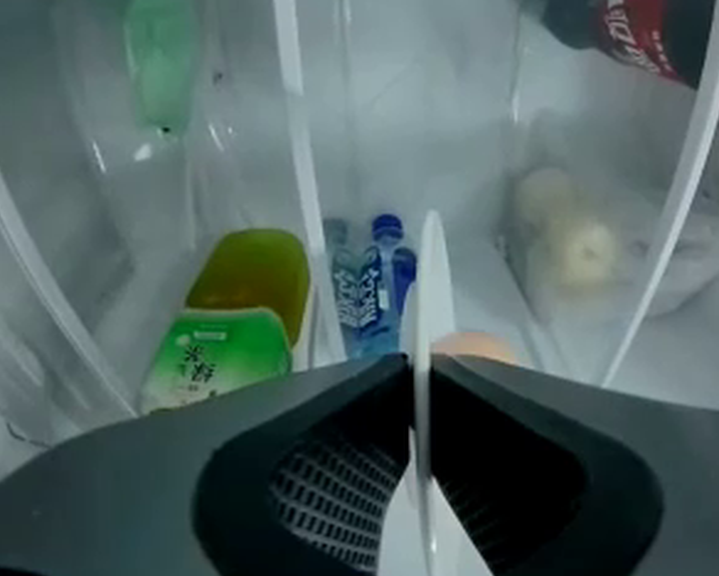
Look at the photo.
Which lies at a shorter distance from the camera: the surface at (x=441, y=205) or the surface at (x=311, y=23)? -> Should be the surface at (x=311, y=23).
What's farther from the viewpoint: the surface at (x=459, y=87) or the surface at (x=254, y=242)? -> The surface at (x=254, y=242) sits farther back.
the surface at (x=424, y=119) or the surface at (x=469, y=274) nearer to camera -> It's the surface at (x=424, y=119).
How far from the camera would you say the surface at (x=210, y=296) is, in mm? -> About 357 mm.
